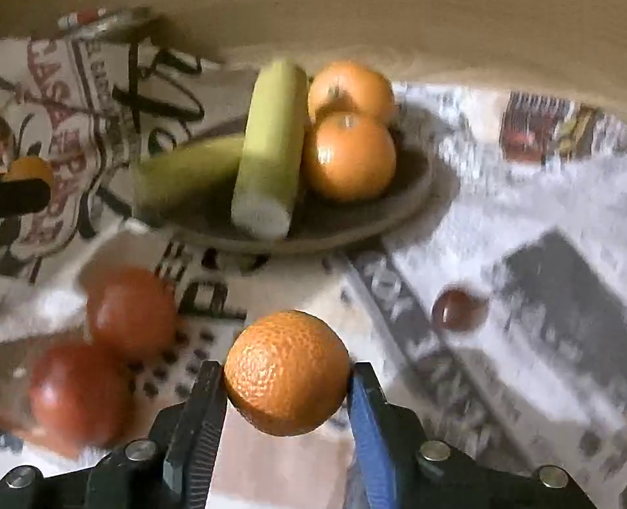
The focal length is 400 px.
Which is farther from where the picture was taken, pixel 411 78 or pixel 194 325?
pixel 411 78

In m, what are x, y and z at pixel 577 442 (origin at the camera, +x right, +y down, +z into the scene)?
(0.116, 0.078, 0.133)

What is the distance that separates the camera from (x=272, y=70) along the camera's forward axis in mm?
240

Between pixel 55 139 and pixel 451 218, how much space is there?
34.9 centimetres

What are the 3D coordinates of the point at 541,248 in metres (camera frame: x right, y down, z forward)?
(0.139, -0.005, 0.218)

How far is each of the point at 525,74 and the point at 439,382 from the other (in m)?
0.29

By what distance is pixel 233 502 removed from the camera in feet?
0.44

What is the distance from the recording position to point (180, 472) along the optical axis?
0.205 ft

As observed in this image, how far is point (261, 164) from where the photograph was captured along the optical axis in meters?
0.21

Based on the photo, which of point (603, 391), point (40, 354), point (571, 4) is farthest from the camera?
point (571, 4)

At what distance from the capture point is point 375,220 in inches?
8.65

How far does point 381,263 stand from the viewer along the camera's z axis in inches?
8.76

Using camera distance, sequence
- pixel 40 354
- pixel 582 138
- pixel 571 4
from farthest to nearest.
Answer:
pixel 582 138 > pixel 571 4 > pixel 40 354

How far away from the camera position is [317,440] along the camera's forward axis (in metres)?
0.15

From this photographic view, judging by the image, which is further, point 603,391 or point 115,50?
point 115,50

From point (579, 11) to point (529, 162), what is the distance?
0.15 meters

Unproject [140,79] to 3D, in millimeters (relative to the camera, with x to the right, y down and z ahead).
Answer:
(-145, -153, 302)

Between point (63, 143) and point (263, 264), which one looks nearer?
point (263, 264)

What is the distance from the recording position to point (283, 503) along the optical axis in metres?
0.13

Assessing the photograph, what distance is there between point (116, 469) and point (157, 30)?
0.43 metres

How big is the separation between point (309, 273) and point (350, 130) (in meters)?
0.09

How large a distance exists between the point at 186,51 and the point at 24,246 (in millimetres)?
256

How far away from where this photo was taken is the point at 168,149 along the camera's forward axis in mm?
346
